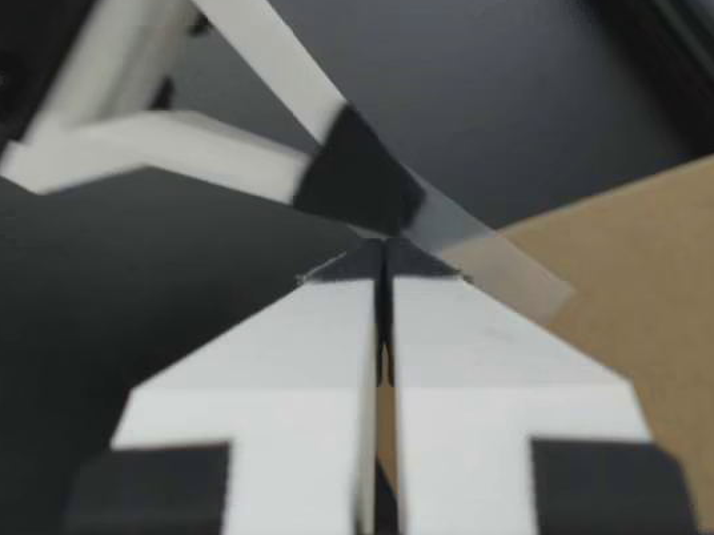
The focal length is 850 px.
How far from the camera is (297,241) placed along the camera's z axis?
0.325m

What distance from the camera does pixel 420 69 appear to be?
1.216 ft

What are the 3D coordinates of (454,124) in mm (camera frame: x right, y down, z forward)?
(41, -61, 359)

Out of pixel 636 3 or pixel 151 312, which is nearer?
pixel 151 312

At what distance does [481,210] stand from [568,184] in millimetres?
40

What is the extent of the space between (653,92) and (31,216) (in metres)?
0.267

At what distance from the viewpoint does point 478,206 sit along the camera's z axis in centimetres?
34.0

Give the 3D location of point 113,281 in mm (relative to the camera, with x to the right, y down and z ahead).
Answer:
(-89, 5, 312)

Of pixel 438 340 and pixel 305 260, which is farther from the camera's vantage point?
pixel 305 260

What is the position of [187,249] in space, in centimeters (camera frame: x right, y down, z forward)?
(-6.4, -0.7, 32.0)

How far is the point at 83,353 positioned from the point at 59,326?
14 millimetres

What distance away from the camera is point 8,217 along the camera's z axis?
32.2 cm

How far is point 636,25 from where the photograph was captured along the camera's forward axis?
0.393m

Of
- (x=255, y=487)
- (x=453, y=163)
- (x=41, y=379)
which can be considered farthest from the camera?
(x=453, y=163)

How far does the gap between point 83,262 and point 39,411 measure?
58 millimetres

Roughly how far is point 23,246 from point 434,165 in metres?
0.162

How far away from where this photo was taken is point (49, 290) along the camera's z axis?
1.011ft

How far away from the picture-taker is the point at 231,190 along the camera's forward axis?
334mm

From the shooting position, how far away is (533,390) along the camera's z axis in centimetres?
6.7

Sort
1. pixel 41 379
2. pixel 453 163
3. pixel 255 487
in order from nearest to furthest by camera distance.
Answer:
pixel 255 487 → pixel 41 379 → pixel 453 163

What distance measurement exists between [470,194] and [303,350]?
0.891ft

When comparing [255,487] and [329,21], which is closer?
[255,487]

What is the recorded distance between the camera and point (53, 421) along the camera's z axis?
28.6cm
